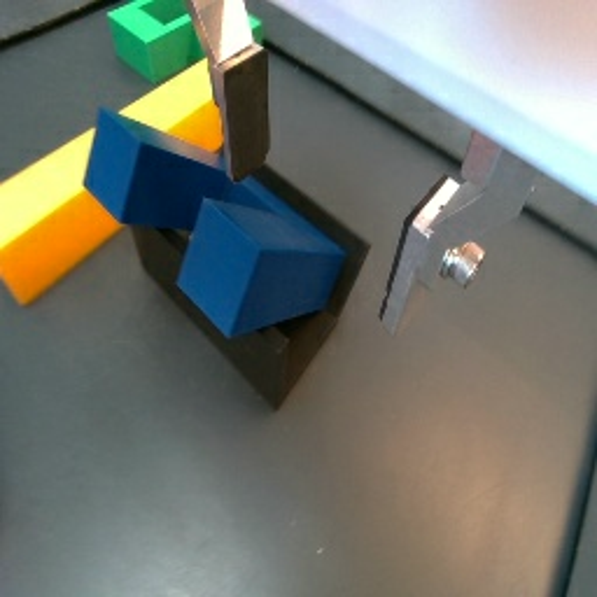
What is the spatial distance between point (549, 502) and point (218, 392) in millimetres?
183

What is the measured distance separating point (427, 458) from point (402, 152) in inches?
8.17

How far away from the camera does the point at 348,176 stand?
0.997 ft

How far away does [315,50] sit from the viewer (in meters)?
0.366

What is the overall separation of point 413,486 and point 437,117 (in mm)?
242

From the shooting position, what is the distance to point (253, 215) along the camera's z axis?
0.162m

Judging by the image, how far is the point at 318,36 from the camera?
0.365 meters

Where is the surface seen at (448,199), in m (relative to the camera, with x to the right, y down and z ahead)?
(0.045, -0.022, 0.104)

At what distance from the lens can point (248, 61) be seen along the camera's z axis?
0.147 m

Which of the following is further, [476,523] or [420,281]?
[476,523]

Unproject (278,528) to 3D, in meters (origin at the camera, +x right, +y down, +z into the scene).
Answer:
(-0.006, 0.083, 0.177)

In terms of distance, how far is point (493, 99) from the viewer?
0.215ft

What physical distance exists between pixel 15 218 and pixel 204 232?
0.464 feet

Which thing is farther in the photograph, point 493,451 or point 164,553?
point 493,451

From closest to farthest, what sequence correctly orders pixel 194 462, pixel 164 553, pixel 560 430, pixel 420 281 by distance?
pixel 420 281 → pixel 164 553 → pixel 194 462 → pixel 560 430

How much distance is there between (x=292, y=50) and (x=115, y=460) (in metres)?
0.333

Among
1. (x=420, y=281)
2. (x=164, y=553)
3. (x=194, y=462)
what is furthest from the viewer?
(x=194, y=462)

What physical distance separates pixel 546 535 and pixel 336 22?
0.208 m

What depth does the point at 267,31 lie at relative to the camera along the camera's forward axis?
39.1 cm

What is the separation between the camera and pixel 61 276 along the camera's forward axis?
0.236m

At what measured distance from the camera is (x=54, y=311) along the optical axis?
22.5cm

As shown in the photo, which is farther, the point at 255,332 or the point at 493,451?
the point at 493,451

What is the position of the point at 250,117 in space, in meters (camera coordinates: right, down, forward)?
(-0.018, -0.060, 0.158)
